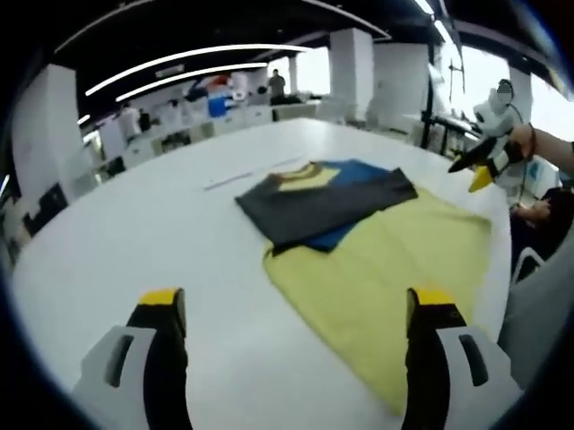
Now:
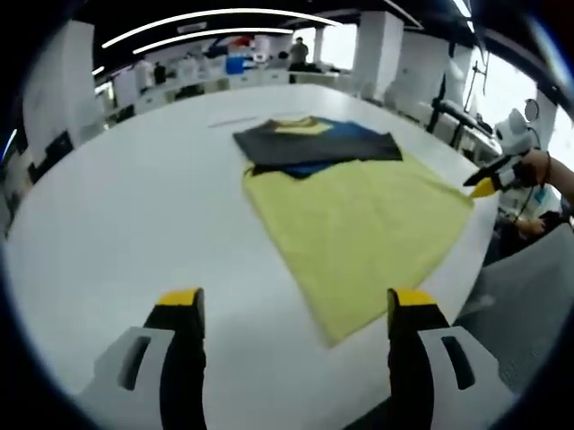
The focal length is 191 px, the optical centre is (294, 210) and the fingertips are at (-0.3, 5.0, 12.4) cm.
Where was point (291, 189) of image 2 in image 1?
[321, 267]
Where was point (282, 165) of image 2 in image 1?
[303, 238]
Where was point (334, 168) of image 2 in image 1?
[358, 228]
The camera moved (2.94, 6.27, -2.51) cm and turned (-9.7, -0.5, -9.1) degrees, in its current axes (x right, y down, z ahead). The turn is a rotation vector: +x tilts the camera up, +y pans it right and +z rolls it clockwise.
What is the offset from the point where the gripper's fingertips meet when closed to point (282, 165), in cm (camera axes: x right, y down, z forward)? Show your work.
Match in image 1: (303, 238)
Lens distortion: small
Corrected for the turn = (303, 238) rotated by (9.7, 0.5, 9.1) degrees = (303, 207)
Disparity in y = 207 − 165 = 42 px
Pixels from centre = 207 − 210 = -3 px
Depth = (focal length × move down − pixels from centre × move ahead) / disparity = (191 × 6.27 − (-3) × (-2.51)) / 42 = (1197.57 − 7.53) / 42 = 1190.04 / 42 = 28.3 cm
Right of the camera ≈ -1.7 cm
Down from the camera ≈ -6.8 cm
From the fingertips = (right, down, depth) − fingertips = (-1.7, -6.8, 28.3) − (-0.3, 5.0, 12.4) = (-1.4, -11.8, 15.9) cm
Between the fingers? no
